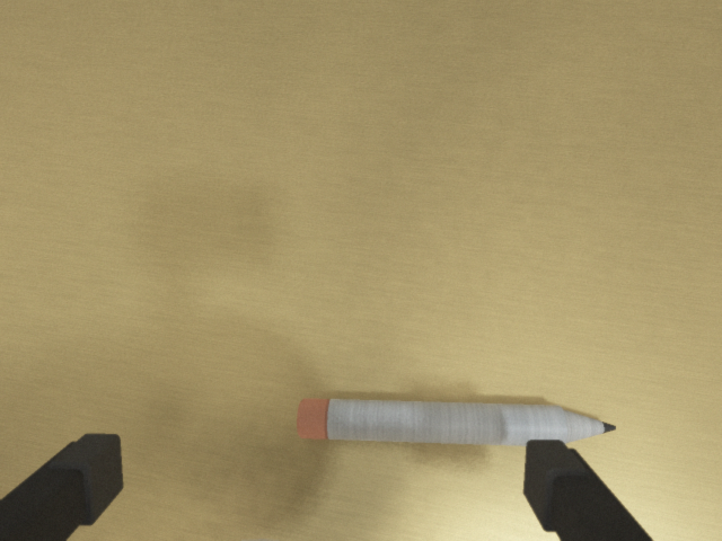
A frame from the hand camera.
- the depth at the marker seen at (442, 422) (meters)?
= 0.161
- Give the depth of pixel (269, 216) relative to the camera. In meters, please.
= 0.208
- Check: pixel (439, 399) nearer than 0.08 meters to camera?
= no
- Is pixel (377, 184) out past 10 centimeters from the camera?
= yes
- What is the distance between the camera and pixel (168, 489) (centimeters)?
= 17.4
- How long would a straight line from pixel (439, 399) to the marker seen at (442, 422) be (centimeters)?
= 1.6
